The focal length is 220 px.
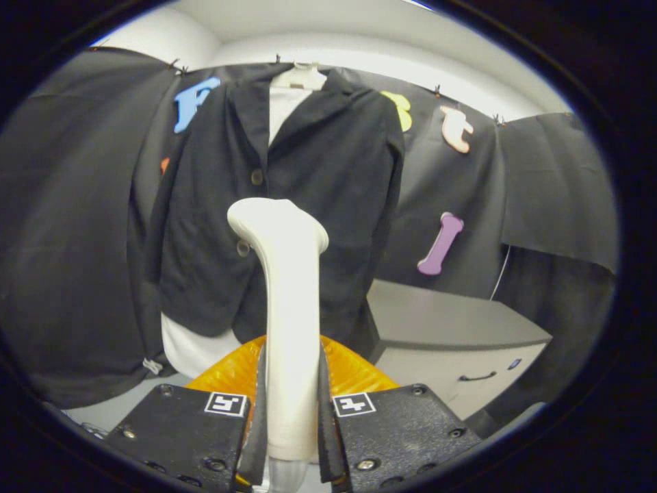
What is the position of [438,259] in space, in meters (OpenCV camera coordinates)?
(0.481, 0.060, 0.874)

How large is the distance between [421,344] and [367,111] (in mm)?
452

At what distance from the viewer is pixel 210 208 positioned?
313mm

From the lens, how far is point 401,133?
1.200 ft

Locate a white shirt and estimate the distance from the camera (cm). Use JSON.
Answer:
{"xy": [191, 349], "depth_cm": 30.8}

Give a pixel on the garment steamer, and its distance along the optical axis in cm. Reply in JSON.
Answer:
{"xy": [287, 301], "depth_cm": 11.9}

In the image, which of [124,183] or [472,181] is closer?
[124,183]

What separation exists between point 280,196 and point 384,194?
170 millimetres

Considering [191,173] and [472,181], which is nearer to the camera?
[191,173]

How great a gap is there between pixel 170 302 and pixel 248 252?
19.9 centimetres

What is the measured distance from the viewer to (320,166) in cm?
32.8

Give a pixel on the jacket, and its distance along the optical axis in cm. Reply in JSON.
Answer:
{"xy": [291, 192], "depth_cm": 32.6}

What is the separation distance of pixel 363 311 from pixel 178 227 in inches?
14.36

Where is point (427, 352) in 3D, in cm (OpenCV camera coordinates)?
(15.3, 17.4, 26.5)

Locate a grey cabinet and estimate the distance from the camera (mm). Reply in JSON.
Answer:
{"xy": [455, 342], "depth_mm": 263}

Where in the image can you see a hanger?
(301, 75)

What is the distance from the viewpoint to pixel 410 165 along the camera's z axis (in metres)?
0.798

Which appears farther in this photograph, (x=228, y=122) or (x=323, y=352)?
(x=228, y=122)

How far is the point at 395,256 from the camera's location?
33.77 inches

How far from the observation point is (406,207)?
2.705 ft

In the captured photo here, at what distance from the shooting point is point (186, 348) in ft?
1.018

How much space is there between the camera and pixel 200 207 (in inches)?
12.23
